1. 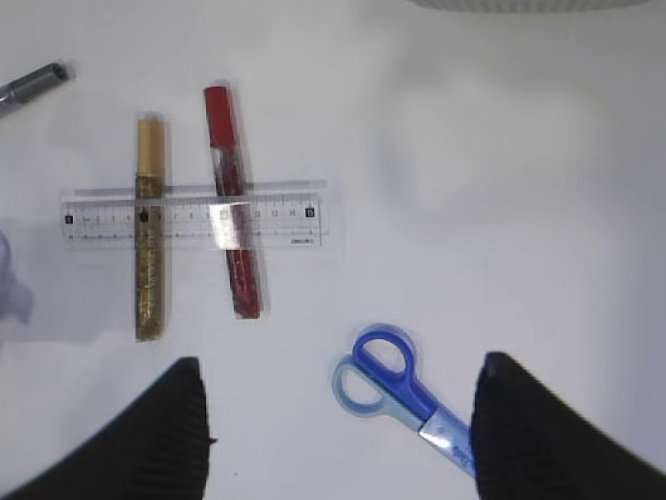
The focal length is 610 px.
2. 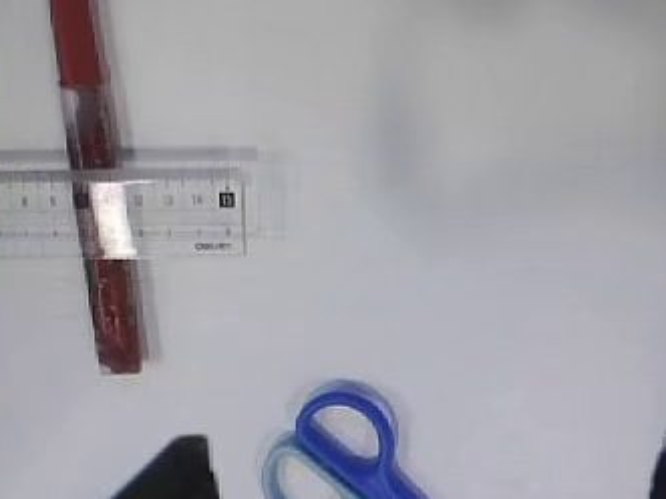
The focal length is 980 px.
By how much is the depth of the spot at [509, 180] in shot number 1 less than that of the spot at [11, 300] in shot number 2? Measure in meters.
0.059 m

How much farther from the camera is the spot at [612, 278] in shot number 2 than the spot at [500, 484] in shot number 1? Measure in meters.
0.206 m

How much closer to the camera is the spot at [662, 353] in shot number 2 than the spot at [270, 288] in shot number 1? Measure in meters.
0.046 m

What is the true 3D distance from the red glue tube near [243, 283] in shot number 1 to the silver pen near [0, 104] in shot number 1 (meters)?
0.189 m

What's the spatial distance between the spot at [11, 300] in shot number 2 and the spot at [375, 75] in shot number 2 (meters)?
0.154 m

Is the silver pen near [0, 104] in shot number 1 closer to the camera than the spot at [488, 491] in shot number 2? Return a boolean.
false

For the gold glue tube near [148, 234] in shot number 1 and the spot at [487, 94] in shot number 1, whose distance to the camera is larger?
the gold glue tube near [148, 234] in shot number 1

